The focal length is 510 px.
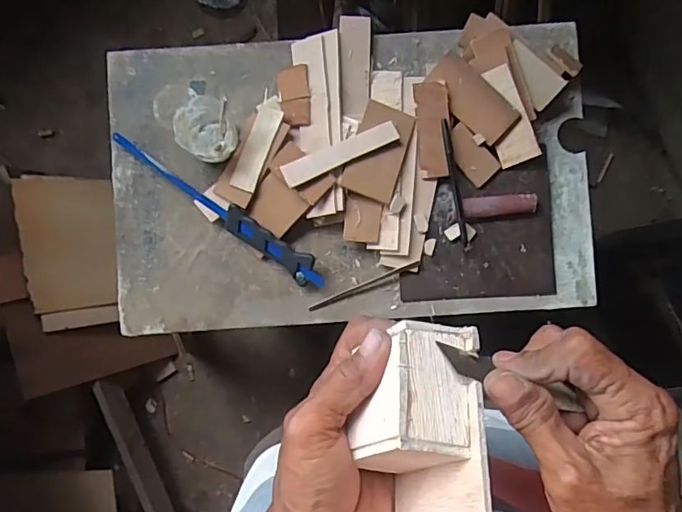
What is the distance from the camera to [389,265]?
0.61m

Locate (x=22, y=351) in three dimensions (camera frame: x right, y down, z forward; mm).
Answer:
(-571, 172, 933)

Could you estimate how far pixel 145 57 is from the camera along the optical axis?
63.5 centimetres

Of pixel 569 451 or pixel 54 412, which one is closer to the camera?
pixel 569 451

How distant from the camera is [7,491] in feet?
3.47

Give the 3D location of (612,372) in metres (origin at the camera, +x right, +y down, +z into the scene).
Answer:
(0.123, 0.052, 0.226)

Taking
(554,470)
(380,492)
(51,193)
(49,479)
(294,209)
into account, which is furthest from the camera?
(49,479)

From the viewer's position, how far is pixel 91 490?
3.494 feet

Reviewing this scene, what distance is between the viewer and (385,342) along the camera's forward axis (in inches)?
9.98

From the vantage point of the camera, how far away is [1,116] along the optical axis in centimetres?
121.8

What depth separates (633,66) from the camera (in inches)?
42.13

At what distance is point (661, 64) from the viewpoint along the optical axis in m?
1.01

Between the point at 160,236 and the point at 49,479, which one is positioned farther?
the point at 49,479

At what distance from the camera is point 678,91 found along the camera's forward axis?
3.311 feet

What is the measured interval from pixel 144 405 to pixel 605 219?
3.745 feet

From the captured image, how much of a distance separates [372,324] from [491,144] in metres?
0.38

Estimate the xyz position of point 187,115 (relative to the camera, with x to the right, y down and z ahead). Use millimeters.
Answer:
(-175, -160, 594)

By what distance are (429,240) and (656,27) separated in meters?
0.78

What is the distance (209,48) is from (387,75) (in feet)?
0.72

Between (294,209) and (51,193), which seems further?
(51,193)

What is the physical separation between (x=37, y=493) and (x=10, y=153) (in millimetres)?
751

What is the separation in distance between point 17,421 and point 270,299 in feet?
2.60

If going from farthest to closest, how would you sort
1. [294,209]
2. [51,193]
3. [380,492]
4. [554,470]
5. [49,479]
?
[49,479]
[51,193]
[294,209]
[380,492]
[554,470]
